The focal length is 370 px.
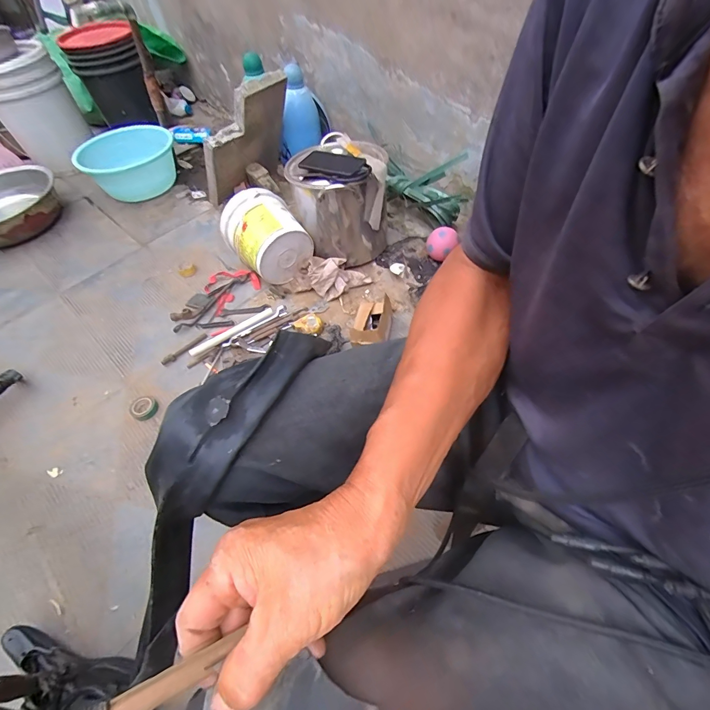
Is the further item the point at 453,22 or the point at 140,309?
the point at 140,309

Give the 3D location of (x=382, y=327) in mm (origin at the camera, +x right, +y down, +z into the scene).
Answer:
(64, -66, 880)

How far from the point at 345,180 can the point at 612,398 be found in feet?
2.66

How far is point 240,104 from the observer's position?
1.05 m

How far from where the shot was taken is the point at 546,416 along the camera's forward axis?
0.897ft

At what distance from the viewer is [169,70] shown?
66.39 inches

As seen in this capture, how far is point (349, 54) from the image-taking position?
3.688ft

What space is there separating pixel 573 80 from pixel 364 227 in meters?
0.94

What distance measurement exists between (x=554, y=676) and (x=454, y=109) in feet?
3.71

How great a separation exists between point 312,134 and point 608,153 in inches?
54.34

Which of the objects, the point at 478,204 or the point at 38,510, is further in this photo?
the point at 38,510

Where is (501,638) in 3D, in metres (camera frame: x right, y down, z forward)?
(0.089, 0.171, 0.225)

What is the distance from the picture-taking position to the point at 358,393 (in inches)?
12.48

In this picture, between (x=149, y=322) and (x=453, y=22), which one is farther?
(x=149, y=322)

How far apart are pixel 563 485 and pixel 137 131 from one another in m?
1.76

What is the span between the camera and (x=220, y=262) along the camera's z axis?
115.5 cm

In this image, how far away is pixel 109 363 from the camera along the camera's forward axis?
94.5cm

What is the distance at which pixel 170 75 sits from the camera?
67.00 inches

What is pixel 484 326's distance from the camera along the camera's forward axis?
0.29 meters

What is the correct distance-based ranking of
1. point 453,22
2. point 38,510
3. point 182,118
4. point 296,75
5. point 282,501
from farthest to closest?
point 182,118 → point 296,75 → point 453,22 → point 38,510 → point 282,501

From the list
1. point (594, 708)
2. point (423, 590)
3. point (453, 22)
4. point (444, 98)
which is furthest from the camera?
point (444, 98)

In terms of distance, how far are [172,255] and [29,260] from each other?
0.47m

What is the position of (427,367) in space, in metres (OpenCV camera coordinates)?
(0.052, 0.009, 0.269)
